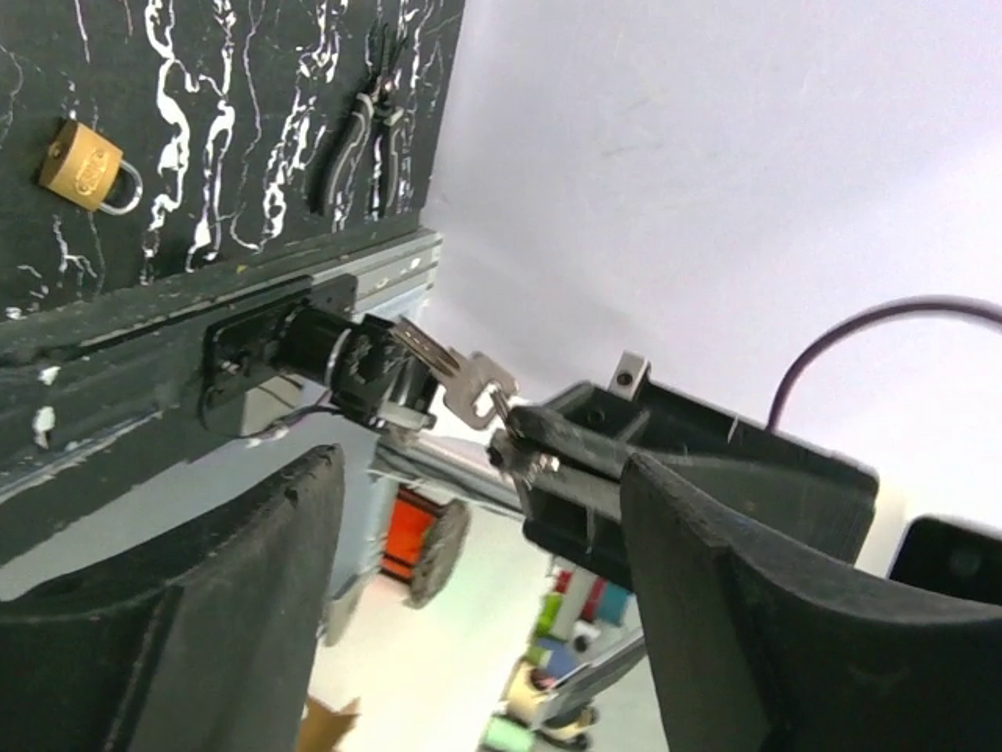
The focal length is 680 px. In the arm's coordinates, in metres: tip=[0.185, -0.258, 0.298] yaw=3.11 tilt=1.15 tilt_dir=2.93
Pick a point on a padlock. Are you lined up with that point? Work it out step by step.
Padlock: at (83, 165)
Spot straight below the gripper: left of the picture
Offset right in the picture: about 0.104 m
Offset up in the picture: about -0.102 m
Picture right, in the arm's axes = (cos(yaw), sin(yaw)) = (cos(3.11), sin(3.11)) = (-1.000, 0.032)
Picture up, in the arm's axes = (-sin(yaw), cos(yaw)) = (-0.032, -1.000)
Move = offset right * picture right + offset up * picture up = 0.104 * (-1.000, 0.032) + (-0.102) * (-0.032, -1.000) = (-0.101, 0.105) m
Goal = tip + move = (0.185, -0.258) + (-0.101, 0.105) = (0.084, -0.153) m
Length of the move = sqrt((-0.101)^2 + 0.105^2) = 0.146 m
Lined up (within 0.02 m)? 0.146 >= 0.02, so no
